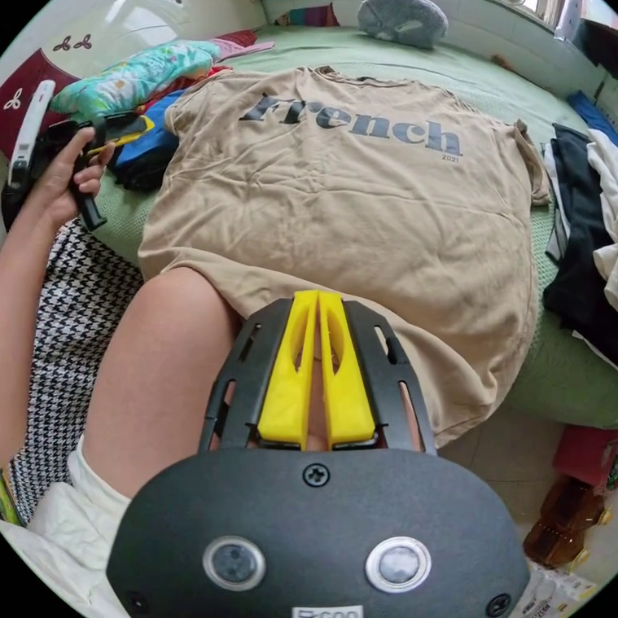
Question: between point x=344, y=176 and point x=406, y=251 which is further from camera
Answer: point x=344, y=176

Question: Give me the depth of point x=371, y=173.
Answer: 0.262 m

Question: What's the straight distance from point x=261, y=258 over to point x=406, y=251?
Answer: 0.167 m

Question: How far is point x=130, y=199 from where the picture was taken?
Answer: 0.338 m

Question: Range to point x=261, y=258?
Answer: 0.265 m

